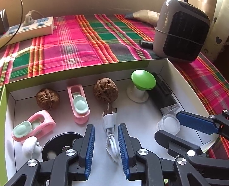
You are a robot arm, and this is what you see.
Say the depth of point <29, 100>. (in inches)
~5.6 in.

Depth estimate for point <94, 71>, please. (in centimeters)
~15.8 cm.

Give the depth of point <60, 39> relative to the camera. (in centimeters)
~24.5 cm.

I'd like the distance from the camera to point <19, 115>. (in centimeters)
~12.6 cm.

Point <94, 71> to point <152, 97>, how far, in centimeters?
~8.6 cm.

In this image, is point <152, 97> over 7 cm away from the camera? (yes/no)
Yes.

